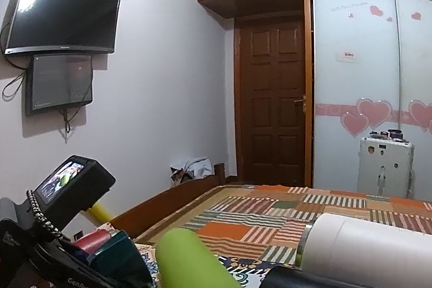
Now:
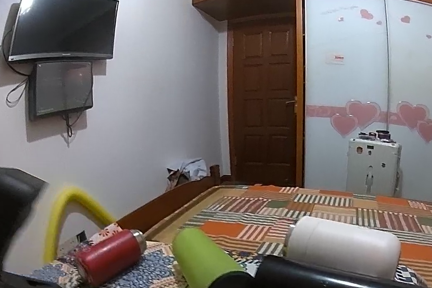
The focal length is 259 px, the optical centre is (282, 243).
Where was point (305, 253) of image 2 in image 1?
[328, 263]
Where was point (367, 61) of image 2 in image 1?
[378, 58]
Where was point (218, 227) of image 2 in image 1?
[220, 229]
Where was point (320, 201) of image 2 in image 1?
[331, 202]
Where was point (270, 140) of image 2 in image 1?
[278, 140]
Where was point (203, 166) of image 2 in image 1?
[208, 166]
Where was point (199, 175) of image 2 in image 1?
[203, 174]
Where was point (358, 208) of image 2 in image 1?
[372, 209]
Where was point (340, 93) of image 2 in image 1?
[351, 91]
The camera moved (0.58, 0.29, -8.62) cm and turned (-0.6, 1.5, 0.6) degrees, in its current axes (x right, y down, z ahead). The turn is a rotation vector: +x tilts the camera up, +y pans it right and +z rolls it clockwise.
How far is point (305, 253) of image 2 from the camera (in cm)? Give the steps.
Same point in image 1: (328, 263)
Lens distortion: small
Corrected for the turn = (328, 263) rotated by (0.6, -1.5, -0.6) degrees = (321, 260)
Disparity in x = 321 - 305 = 16 px
Pixels from centre = 321 - 282 = 39 px
Depth = (focal length · move right - pixels from centre · move ahead) / disparity = (259 · 0.58 - 39 · (-8.62)) / 16 = (150.22 - (-336.18)) / 16 = 486.4 / 16 = 30.4 cm
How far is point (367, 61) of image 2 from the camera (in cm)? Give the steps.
Same point in image 1: (378, 58)
Lens distortion: too large to triangulate
Estimated depth ≈ 163.2 cm
